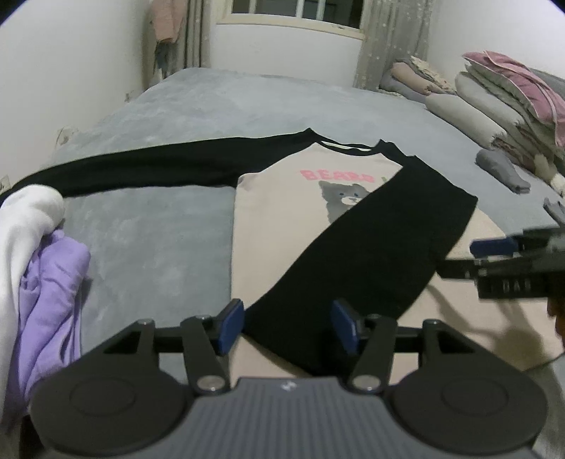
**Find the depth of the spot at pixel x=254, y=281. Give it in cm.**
19.3 cm.

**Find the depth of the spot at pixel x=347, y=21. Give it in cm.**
180.6 cm.

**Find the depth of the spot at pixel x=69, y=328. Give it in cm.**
11.9 cm.

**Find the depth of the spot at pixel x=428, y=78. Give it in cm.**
152.5 cm.

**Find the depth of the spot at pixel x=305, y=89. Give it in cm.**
90.4 cm.

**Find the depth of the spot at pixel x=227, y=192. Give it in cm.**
28.3 cm.

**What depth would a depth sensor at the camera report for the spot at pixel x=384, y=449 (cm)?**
3.5 cm.

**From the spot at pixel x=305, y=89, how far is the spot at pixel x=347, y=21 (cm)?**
184.7 cm.

